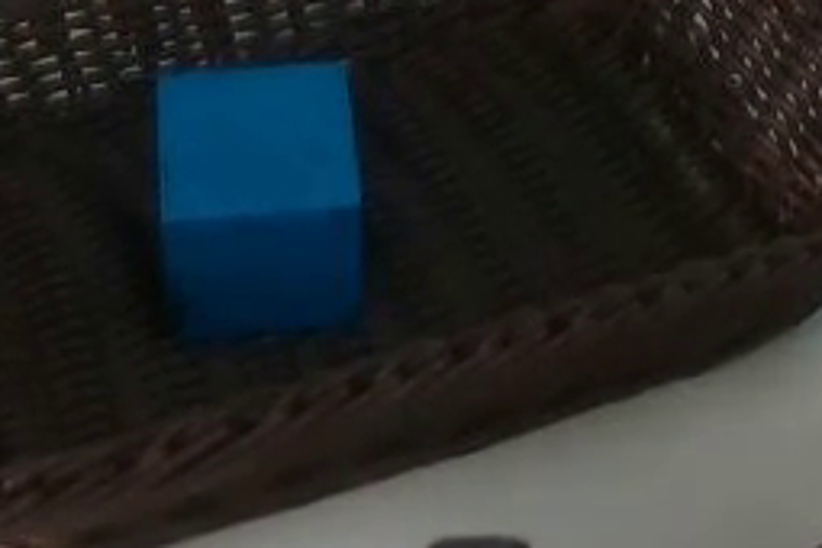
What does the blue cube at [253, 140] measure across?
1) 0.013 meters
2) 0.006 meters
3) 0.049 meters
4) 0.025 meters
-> 3)
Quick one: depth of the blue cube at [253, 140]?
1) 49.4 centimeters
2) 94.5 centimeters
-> 1)
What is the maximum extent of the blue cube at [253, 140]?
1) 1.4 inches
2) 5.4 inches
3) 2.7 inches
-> 3)
